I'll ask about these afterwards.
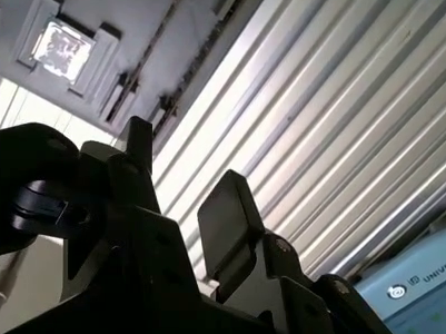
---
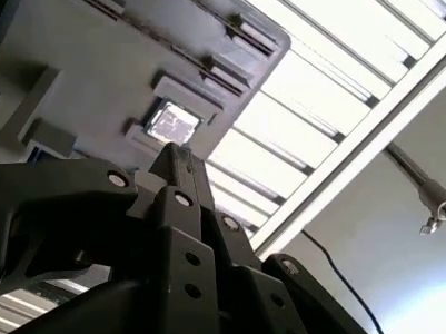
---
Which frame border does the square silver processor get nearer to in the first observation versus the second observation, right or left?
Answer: left
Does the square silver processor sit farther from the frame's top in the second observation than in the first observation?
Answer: yes
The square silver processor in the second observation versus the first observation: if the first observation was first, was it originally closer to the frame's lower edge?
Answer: no
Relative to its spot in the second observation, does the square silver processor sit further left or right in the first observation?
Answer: left
